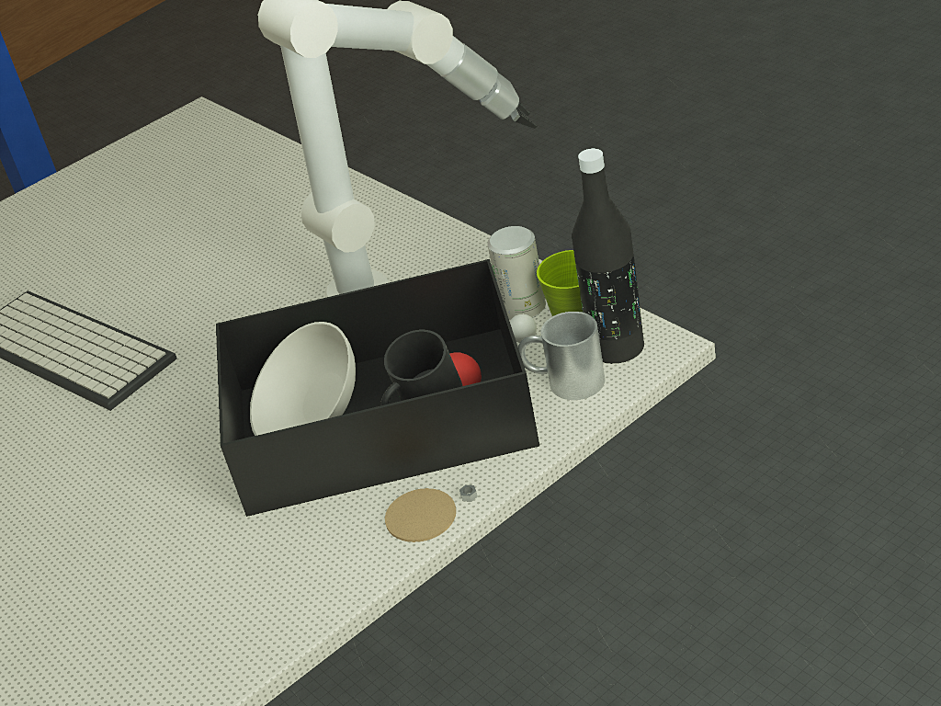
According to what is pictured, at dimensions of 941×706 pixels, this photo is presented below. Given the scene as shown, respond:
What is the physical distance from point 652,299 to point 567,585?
0.893m

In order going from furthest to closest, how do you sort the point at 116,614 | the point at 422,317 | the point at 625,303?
the point at 422,317 → the point at 625,303 → the point at 116,614

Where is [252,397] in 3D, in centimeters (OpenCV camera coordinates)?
(-29.1, 5.9, 191.1)

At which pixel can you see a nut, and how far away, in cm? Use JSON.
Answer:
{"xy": [467, 495], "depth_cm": 174.9}

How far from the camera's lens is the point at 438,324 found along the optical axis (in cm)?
199.2

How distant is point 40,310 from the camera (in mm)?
2229

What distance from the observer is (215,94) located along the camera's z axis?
15.032 feet

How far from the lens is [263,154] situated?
2537 millimetres

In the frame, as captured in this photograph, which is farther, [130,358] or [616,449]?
[616,449]

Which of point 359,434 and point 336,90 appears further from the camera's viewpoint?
point 336,90

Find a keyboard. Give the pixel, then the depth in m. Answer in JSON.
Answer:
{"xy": [77, 350], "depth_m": 2.127}

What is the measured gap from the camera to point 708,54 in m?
4.234

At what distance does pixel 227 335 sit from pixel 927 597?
4.445ft

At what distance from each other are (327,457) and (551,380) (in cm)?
31.6

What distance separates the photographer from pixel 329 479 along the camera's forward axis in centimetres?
178.9

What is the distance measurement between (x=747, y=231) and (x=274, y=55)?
193.7 centimetres

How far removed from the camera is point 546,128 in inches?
159.61

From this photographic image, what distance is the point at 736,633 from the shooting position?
2536mm

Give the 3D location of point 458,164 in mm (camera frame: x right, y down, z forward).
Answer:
(-34, -524, 3980)
